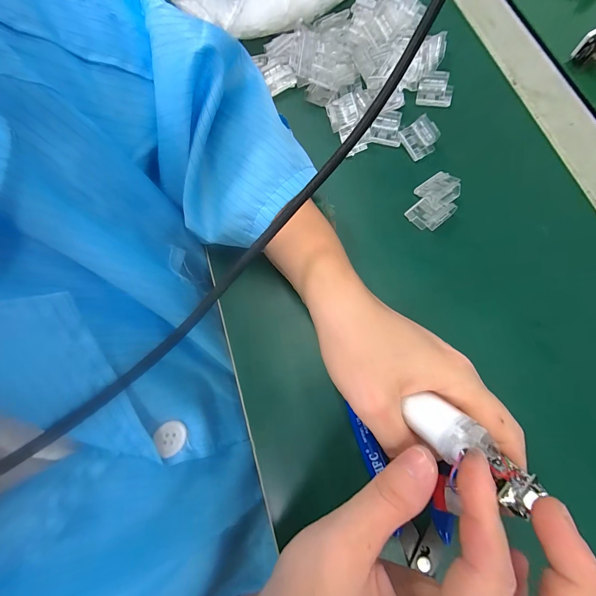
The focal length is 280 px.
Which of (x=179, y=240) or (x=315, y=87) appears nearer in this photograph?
(x=179, y=240)

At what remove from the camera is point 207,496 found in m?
0.18

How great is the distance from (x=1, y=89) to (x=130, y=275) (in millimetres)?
88

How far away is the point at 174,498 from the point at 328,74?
1.124 feet

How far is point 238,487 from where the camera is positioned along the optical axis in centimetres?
20.3

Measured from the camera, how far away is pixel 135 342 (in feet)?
0.51

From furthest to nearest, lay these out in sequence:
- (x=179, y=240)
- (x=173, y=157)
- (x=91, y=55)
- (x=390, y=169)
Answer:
1. (x=390, y=169)
2. (x=179, y=240)
3. (x=173, y=157)
4. (x=91, y=55)

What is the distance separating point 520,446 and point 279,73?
33.8cm

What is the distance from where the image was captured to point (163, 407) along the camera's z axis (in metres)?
0.17

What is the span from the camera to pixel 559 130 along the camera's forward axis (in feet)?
0.75

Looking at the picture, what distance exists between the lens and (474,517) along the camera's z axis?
4.21 inches

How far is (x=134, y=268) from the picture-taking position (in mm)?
167

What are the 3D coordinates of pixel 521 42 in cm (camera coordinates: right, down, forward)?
(19.9, -22.8, 25.3)

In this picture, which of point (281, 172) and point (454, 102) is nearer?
point (281, 172)

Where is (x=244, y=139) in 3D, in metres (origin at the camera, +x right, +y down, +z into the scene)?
(-0.034, -0.103, 0.184)

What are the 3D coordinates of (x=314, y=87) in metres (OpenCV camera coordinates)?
(0.015, -0.193, 0.261)

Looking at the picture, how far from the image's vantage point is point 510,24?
262 millimetres

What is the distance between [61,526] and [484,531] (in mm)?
176

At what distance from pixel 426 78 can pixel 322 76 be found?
0.301 ft

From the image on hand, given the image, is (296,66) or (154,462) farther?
(296,66)

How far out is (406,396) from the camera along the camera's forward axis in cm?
14.4

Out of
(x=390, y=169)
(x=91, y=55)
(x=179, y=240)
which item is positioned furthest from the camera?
(x=390, y=169)

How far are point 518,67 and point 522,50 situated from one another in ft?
0.06
